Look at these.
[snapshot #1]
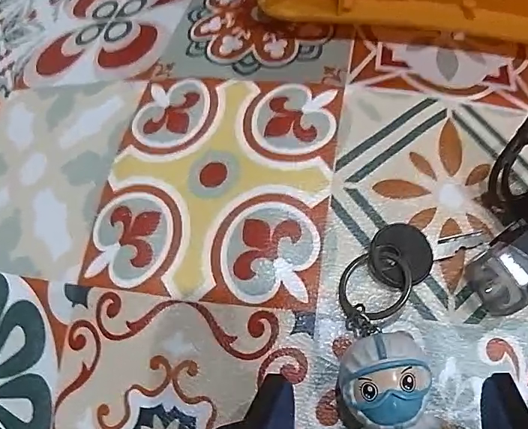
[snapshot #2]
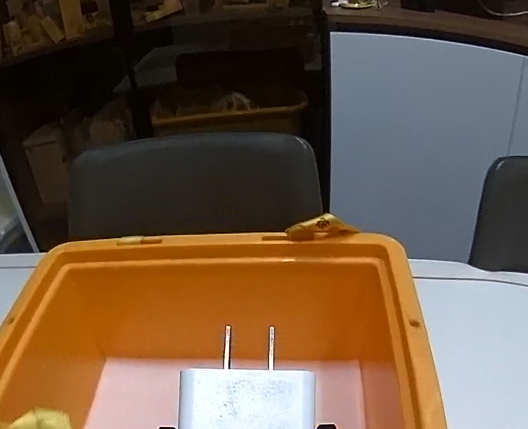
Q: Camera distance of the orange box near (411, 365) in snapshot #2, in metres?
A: Its depth is about 0.231 m.
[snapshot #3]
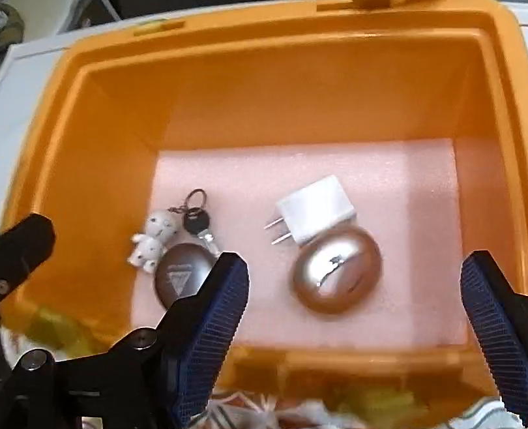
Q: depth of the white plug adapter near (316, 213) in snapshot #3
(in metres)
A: Roughly 0.272 m from the viewpoint.
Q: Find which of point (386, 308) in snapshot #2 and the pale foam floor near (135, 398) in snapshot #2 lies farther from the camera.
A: The pale foam floor near (135, 398) in snapshot #2 is deeper.
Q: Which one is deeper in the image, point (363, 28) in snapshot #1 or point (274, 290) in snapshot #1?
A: Point (363, 28) in snapshot #1 sits farther back.
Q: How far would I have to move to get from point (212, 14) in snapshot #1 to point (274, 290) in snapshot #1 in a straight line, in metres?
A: It's about 0.155 m.
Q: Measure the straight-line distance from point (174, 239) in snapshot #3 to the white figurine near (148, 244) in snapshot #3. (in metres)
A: Estimated: 0.022 m.
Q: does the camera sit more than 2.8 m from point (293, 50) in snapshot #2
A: no
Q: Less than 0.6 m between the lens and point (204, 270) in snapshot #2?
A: yes
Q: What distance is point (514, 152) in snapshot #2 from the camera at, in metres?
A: 0.852 m, roughly.
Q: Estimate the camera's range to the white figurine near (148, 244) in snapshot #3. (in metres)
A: Depth: 0.307 m.
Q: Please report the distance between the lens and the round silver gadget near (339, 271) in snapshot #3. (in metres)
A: That's 0.250 m.
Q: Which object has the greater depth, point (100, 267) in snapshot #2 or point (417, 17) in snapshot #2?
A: I think point (417, 17) in snapshot #2.
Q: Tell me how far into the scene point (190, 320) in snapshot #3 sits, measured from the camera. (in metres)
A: Looks like 0.092 m.
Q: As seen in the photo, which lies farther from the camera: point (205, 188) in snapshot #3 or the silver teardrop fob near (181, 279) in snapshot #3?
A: Point (205, 188) in snapshot #3 lies farther out.
